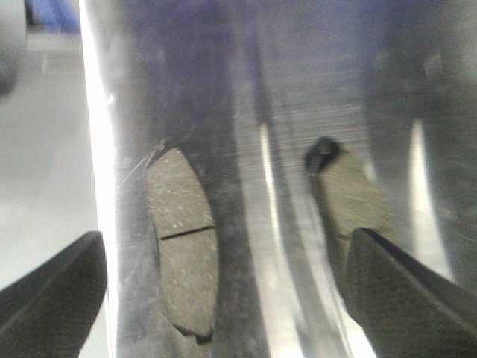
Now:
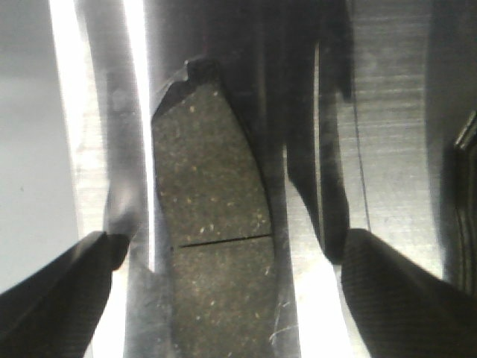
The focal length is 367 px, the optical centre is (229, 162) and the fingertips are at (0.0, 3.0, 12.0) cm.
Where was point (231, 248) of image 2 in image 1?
[192, 236]
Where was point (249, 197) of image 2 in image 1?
[200, 205]
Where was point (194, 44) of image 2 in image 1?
[166, 132]
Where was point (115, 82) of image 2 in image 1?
[123, 153]
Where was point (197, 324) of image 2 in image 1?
[174, 286]
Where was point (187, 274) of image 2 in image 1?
[167, 254]
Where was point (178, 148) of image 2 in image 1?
[160, 181]
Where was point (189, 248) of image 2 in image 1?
[168, 238]
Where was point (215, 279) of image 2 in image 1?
[184, 255]
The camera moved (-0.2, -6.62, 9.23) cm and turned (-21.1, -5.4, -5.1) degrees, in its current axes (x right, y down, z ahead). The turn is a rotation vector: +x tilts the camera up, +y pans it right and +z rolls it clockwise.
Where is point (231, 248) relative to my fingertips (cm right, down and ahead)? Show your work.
In image 1: (192, 236)
Lens distortion: small
Corrected for the turn = (192, 236) rotated by (21.1, 5.4, 5.1) degrees = (227, 97)
Disparity in y = 97 - 248 = -151 px
Pixels from centre = 97 - 162 = -65 px
Depth = (focal length * move down - pixels from centre * move ahead) / disparity = (367 * (-6.62) - (-65) * 9.23) / (-151) = (-2429.54 - (-599.95)) / (-151) = -1829.59 / (-151) = 12.1 cm
Right of the camera = (x - centre x) * depth / focal length = (231 - 229) * 12.1 / 367 = 0.1 cm
Down from the camera = (y - centre y) * depth / focal length = (248 - 162) * 12.1 / 367 = 2.8 cm
Offset = (right, down, depth) - fingertips = (0.1, 2.8, 12.1) - (0.0, 3.0, 12.0) = (0.1, -0.2, 0.1) cm
If I closed now, would that point be between the fingertips? yes
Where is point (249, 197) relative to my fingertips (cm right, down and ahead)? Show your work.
In image 1: (200, 205)
Lens distortion: small
Corrected for the turn = (200, 205) rotated by (21.1, 5.4, 5.1) degrees = (237, 67)
Disparity in y = 67 - 197 = -130 px
Pixels from centre = 67 - 162 = -95 px
Depth = (focal length * move down - pixels from centre * move ahead) / disparity = (367 * (-6.62) - (-95) * 9.23) / (-130) = (-2429.54 - (-876.85)) / (-130) = -1552.69 / (-130) = 11.9 cm
Right of the camera = (x - centre x) * depth / focal length = (249 - 229) * 11.9 / 367 = 0.6 cm
Down from the camera = (y - centre y) * depth / focal length = (197 - 162) * 11.9 / 367 = 1.1 cm
Offset = (right, down, depth) - fingertips = (0.6, 1.1, 11.9) - (0.0, 3.0, 12.0) = (0.6, -1.9, -0.1) cm
If I closed now, would that point be between the fingertips? no
